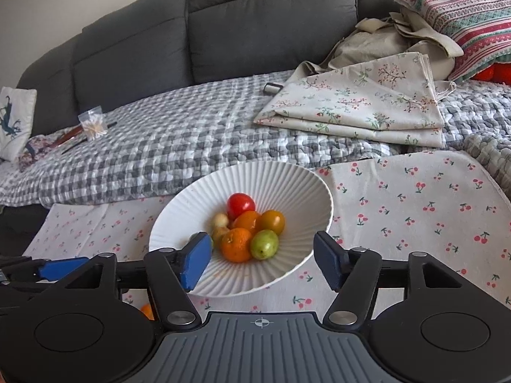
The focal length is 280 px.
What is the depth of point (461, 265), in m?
0.207
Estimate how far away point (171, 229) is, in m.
0.334
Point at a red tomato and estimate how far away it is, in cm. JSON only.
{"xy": [240, 203], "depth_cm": 33.8}
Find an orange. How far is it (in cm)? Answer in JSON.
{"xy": [234, 246], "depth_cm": 27.9}
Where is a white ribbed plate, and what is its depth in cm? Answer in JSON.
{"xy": [292, 189], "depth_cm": 34.9}
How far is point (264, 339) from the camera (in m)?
0.051
